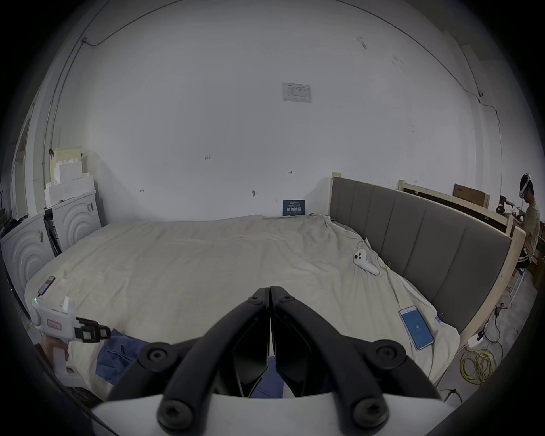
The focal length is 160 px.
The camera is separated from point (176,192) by 1110 mm.
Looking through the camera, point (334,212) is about 1075 mm away.
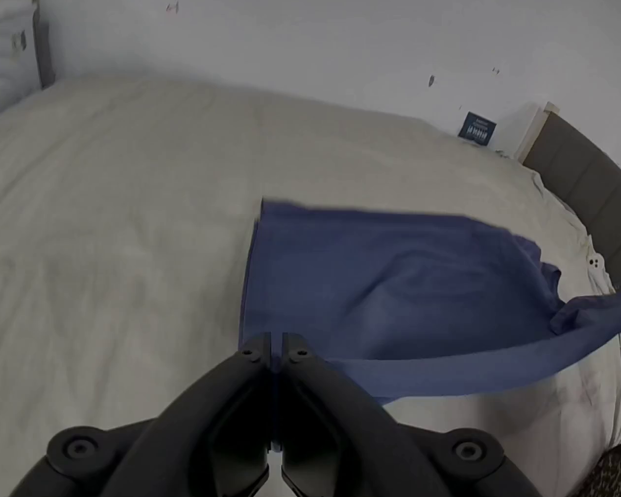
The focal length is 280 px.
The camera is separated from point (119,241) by 301 mm.
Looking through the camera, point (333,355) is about 274 mm away.
